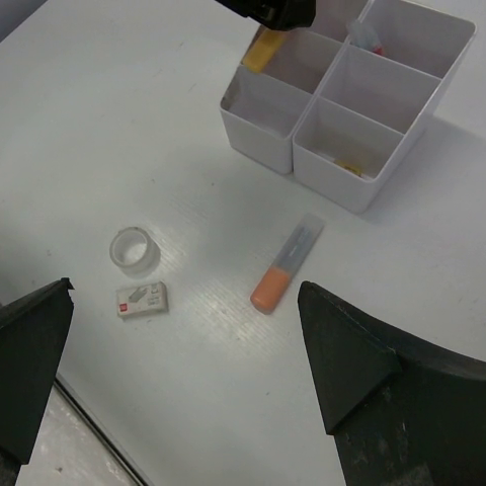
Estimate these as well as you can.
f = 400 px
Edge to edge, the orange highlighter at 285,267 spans 3 cm.
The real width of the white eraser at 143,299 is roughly 3 cm.
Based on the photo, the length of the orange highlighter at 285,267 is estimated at 12 cm.
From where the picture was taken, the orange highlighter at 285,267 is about 42 cm away.
